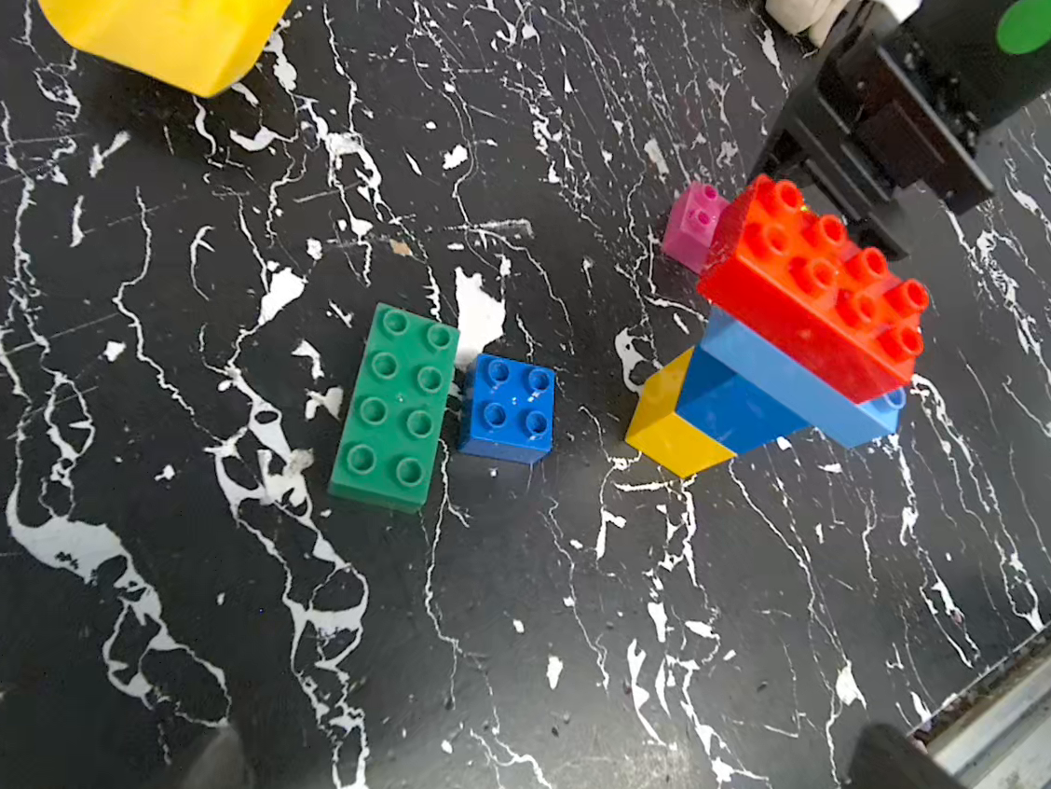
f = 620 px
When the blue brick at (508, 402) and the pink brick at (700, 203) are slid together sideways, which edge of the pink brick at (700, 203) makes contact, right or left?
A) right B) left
B
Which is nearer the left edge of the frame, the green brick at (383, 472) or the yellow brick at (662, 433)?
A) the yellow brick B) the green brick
B
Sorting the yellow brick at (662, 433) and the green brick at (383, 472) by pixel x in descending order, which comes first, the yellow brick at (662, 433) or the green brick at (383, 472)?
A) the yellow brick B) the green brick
A
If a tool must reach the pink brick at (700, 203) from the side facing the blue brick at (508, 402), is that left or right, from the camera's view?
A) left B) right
A
